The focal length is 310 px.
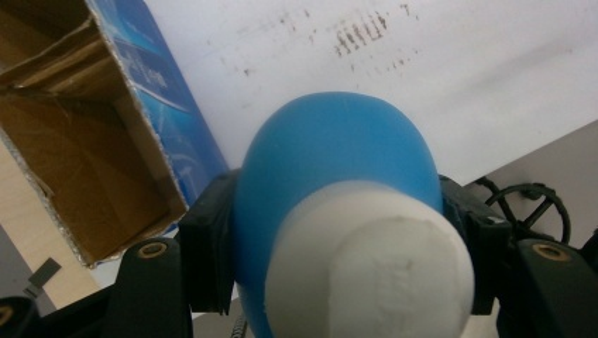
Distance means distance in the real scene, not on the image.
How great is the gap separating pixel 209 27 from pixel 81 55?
0.538 feet

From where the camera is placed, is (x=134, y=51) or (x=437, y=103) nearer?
(x=134, y=51)

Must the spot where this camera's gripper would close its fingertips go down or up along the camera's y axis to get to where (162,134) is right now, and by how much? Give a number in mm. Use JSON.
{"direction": "up", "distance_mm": 34}

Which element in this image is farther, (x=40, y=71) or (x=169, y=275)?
(x=40, y=71)

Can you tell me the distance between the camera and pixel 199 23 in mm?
372

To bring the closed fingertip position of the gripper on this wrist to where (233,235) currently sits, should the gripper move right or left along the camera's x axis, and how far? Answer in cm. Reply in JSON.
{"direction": "left", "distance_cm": 2.8}

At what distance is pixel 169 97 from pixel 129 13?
0.278 feet

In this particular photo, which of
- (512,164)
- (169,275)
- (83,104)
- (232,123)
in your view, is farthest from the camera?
(512,164)

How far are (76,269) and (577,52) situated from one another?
2.405ft

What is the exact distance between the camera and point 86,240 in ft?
0.807

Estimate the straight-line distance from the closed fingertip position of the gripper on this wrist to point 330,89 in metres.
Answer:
0.296

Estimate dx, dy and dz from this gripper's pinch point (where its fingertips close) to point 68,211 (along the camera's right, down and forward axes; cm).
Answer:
(-19.3, 2.6, 12.7)

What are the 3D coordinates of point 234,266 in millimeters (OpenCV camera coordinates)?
(-18, 28, 87)

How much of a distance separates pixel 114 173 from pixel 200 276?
11.70 inches

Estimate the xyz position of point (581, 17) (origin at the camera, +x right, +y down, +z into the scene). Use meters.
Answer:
(0.363, -0.196, 0.393)

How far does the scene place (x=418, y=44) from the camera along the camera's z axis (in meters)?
0.386

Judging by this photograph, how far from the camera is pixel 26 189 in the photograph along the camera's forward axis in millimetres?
404

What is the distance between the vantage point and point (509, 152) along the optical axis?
0.409 m

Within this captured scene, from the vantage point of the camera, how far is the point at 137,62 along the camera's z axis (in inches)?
9.75

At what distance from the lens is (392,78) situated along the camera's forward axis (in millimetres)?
390

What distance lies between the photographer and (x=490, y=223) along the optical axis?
74mm

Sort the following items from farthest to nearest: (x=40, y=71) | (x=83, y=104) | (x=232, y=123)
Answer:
(x=232, y=123) > (x=83, y=104) > (x=40, y=71)

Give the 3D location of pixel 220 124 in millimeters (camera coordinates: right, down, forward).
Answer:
(-99, -57, 386)

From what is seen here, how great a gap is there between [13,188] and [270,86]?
368 mm

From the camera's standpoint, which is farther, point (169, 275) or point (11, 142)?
point (11, 142)

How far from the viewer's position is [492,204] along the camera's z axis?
105.3 centimetres

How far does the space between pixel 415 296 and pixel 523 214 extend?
132.2 centimetres
